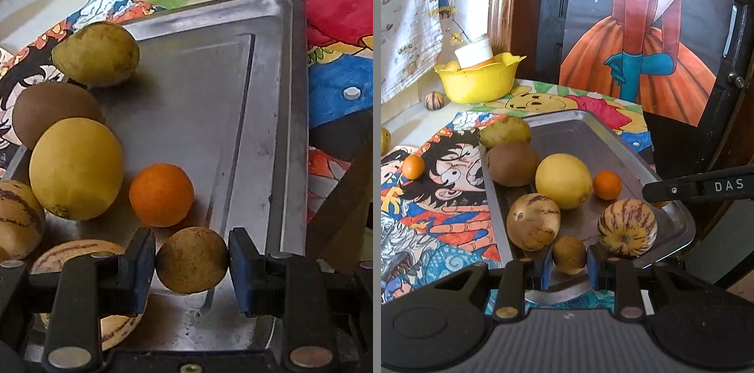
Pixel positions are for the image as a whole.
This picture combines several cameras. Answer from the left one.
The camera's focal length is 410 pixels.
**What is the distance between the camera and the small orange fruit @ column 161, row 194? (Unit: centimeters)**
20.7

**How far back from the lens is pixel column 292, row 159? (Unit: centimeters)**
20.2

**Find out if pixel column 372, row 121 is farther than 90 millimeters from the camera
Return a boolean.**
true

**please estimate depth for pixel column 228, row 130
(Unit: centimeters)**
25.1

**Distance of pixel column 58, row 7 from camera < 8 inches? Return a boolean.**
false

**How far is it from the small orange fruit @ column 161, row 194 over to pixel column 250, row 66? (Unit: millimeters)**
130

